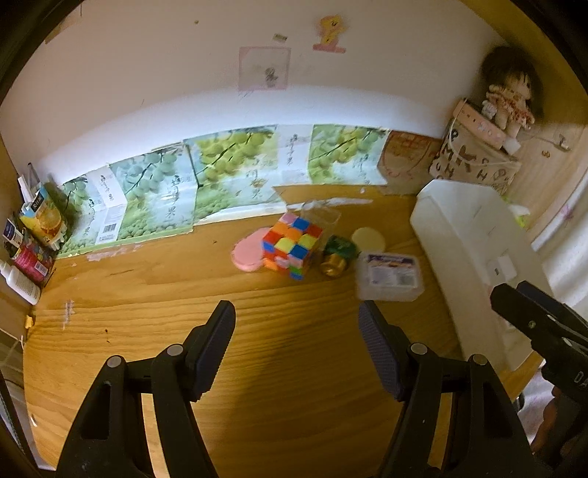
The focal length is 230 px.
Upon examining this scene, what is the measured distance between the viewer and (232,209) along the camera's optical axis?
1.148 ft

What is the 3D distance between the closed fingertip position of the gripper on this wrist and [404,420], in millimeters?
93

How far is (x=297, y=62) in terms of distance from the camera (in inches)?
9.66

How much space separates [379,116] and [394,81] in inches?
2.95

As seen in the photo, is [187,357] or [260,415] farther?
[260,415]

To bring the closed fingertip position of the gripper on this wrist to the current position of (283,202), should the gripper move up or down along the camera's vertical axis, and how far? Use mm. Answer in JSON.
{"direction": "up", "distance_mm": 107}

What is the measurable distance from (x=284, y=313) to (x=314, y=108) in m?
0.309

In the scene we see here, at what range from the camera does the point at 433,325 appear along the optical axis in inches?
10.25

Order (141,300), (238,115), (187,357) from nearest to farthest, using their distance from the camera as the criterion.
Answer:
(187,357) < (141,300) < (238,115)

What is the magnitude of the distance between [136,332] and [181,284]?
96 millimetres

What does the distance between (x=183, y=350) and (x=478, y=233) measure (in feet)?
1.759

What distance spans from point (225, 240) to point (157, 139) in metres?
0.204

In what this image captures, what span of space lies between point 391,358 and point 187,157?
0.385 m

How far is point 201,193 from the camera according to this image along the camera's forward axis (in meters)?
0.372

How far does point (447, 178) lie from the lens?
0.412 metres

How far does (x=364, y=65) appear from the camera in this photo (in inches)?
10.09

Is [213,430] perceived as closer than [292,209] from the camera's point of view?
Yes

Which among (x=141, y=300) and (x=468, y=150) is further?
(x=468, y=150)

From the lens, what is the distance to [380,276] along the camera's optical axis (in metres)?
0.263

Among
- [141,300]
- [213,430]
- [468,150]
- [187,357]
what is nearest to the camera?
[187,357]

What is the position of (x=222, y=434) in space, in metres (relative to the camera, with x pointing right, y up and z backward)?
(-0.079, -0.206, -0.173)

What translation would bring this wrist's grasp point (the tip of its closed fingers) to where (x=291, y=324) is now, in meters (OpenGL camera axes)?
(-0.003, -0.059, -0.127)

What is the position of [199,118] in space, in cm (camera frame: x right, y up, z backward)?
(-14.5, 19.3, -28.1)

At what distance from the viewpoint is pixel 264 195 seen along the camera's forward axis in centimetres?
37.5

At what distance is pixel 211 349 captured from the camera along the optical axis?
3.22 inches

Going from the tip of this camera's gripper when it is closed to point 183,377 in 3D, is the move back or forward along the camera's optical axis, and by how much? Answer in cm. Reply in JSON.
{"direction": "back", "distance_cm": 6.7}

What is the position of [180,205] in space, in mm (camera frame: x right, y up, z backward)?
(-198, 71, -355)
